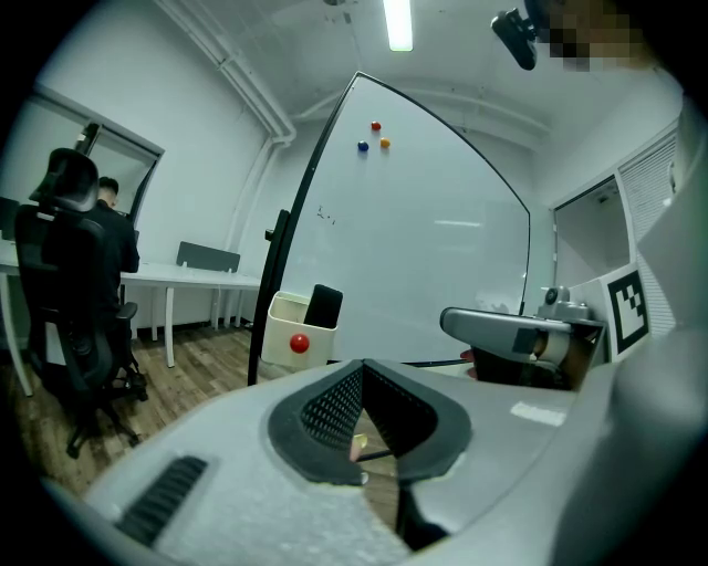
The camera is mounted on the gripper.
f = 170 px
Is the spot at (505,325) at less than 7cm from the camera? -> no
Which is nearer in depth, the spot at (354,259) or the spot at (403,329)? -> the spot at (354,259)
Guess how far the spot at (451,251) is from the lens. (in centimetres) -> 48.2cm
